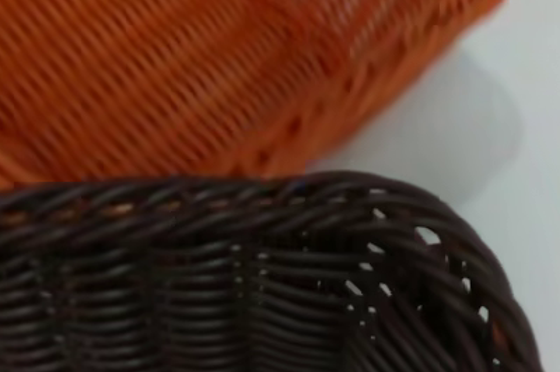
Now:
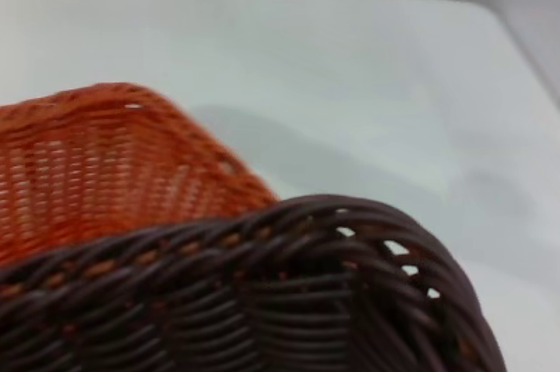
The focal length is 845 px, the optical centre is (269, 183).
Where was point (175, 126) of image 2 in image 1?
out of view
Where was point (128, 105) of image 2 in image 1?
out of view
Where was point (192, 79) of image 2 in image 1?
out of view
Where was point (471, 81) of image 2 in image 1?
out of view
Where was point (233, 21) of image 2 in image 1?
out of view
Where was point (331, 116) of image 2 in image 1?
out of view
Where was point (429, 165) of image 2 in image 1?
out of view
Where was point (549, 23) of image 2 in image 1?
out of view
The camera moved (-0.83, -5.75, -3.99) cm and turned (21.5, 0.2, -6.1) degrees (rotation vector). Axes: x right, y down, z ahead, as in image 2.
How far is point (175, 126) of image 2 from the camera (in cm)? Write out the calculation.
Same point in image 1: out of view, so can't triangulate
Estimated depth ≈ 55.6 cm
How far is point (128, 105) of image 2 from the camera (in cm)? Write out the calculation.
Same point in image 1: out of view, so can't triangulate
Estimated depth ≈ 55.9 cm
